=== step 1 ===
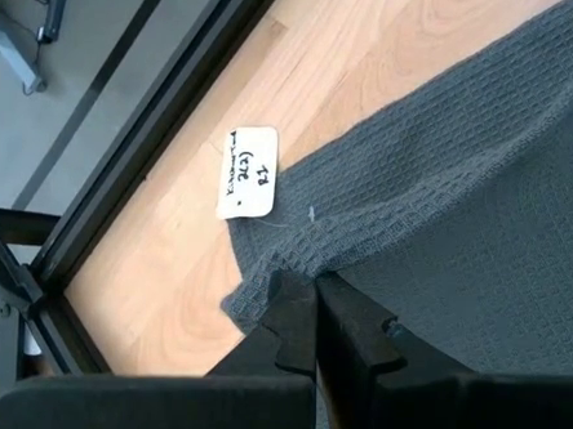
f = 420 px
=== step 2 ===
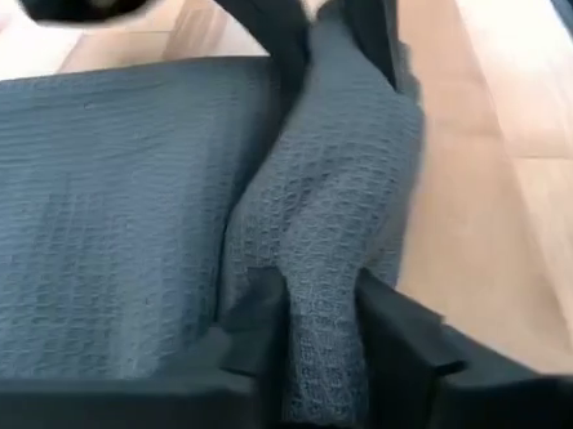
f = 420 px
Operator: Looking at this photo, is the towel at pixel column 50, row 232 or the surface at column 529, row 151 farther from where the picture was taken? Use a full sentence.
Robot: Ranking the towel at pixel column 50, row 232 and the surface at column 529, row 151 by depth, the farther comes out as the surface at column 529, row 151.
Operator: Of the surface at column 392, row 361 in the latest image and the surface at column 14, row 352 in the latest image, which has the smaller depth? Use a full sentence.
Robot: In the depth comparison of the surface at column 392, row 361 in the latest image and the surface at column 14, row 352 in the latest image, the closer one is the surface at column 392, row 361 in the latest image.
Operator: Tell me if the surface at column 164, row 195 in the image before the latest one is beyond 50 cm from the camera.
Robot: no
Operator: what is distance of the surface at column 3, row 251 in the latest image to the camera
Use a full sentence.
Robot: Looking through the camera, the surface at column 3, row 251 in the latest image is about 12.3 cm away.
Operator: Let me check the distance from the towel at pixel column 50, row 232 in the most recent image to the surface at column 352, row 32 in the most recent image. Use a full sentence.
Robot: Measured point to point, the towel at pixel column 50, row 232 in the most recent image and the surface at column 352, row 32 in the most recent image are 11.4 cm apart.
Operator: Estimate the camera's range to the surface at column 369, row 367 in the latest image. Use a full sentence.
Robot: The range from the camera to the surface at column 369, row 367 in the latest image is 8.7 cm.
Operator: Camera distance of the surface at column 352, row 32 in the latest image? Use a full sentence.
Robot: The scene depth at the surface at column 352, row 32 in the latest image is 13.5 cm.
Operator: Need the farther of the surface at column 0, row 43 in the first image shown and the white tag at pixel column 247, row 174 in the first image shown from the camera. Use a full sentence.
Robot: As for the surface at column 0, row 43 in the first image shown and the white tag at pixel column 247, row 174 in the first image shown, the farther away is the surface at column 0, row 43 in the first image shown.
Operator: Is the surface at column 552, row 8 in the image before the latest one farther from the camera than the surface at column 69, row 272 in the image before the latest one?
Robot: no
